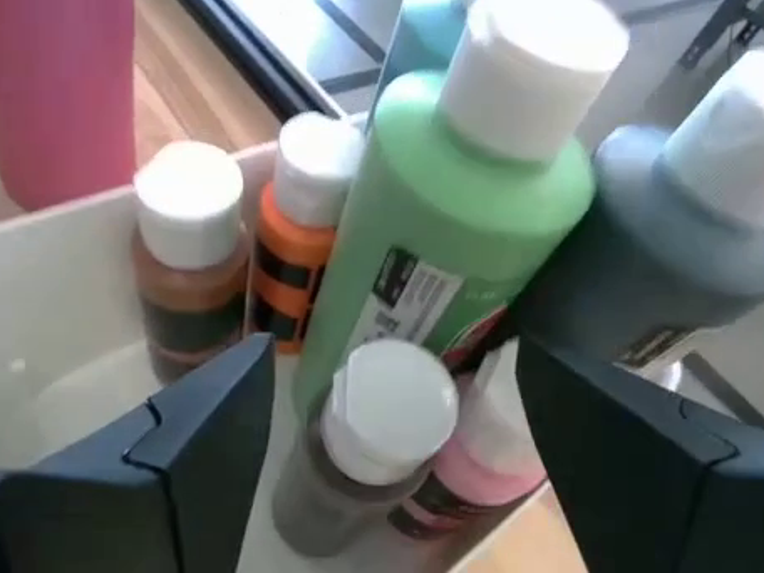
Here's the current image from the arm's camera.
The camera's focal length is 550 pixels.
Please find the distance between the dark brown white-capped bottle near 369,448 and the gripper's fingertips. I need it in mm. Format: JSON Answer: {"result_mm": 20}
